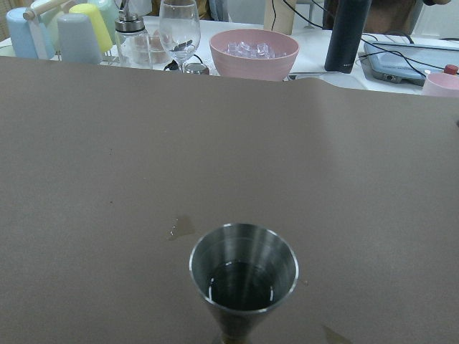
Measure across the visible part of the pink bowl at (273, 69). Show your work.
Actual size ≈ 17.4 cm
Opposite edges: (211, 49), (296, 58)
Apparent size = √((296 − 211)² + (58 − 49)²) = 85 px
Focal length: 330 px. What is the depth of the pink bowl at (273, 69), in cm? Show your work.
Depth = focal length × actual size / apparent size = 330 × 17.4 / 85 = 67.6 cm
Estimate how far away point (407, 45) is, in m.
0.94
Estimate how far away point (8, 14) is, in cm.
60.2
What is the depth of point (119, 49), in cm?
61.5
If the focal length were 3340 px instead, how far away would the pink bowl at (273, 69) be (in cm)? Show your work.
Depth = focal length × actual size / apparent size = 3340 × 17.4 / 85 = 683.7 cm
